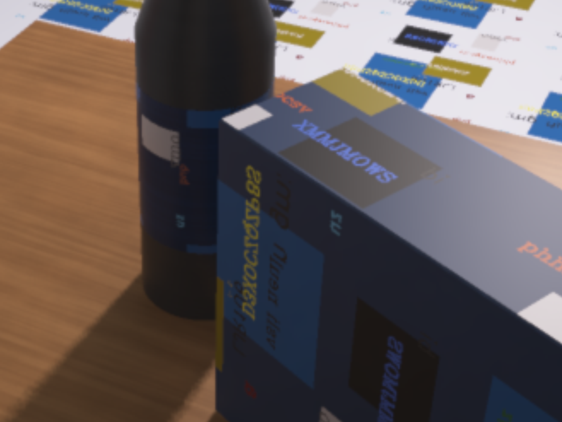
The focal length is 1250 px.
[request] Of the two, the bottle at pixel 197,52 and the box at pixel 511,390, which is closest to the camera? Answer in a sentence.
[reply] Of the bottle at pixel 197,52 and the box at pixel 511,390, nearest the camera position is the box.
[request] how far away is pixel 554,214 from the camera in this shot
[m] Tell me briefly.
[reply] The z-distance from the camera to pixel 554,214 is 0.413 meters.
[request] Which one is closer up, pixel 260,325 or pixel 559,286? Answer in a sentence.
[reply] In the depth comparison of pixel 260,325 and pixel 559,286, the closer one is pixel 559,286.
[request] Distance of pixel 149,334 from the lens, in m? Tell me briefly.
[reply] The distance from the camera to pixel 149,334 is 0.577 meters.
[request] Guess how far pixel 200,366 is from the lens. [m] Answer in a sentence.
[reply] Relative to the camera, pixel 200,366 sits at a depth of 0.562 meters.
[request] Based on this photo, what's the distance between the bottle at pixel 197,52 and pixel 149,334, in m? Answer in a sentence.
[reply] The vector from the bottle at pixel 197,52 to pixel 149,334 has a length of 0.144 meters.
